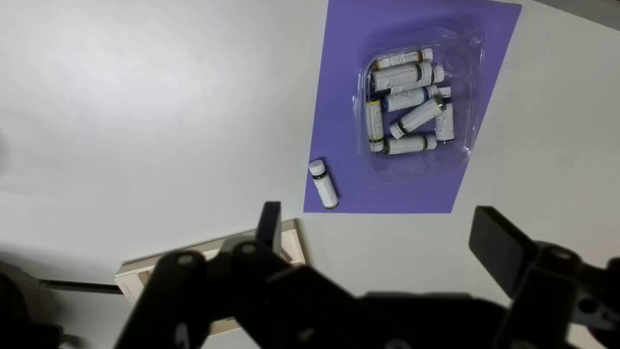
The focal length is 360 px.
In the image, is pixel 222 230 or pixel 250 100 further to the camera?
pixel 222 230

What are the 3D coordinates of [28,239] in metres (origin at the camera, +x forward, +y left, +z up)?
(0.518, 0.412, -0.092)

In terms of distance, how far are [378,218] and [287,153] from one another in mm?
197

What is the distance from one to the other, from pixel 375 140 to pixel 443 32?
0.164m

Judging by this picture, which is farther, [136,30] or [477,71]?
[477,71]

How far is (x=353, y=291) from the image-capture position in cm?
66.9

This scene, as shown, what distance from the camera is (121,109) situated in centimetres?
45.2

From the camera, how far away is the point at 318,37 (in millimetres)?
447

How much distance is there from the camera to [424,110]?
0.481 metres

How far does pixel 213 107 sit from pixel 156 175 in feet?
0.431

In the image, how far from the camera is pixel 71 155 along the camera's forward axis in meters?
0.470

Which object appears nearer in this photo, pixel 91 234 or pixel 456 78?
pixel 456 78

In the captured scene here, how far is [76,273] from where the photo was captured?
557 mm

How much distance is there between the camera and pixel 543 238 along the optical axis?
681 millimetres

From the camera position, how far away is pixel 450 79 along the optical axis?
49.2cm

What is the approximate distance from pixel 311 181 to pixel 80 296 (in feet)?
1.377

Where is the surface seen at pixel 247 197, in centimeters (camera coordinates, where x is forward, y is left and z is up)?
(54.0, 9.8, -3.2)

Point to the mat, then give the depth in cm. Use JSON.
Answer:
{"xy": [476, 145], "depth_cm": 55.7}
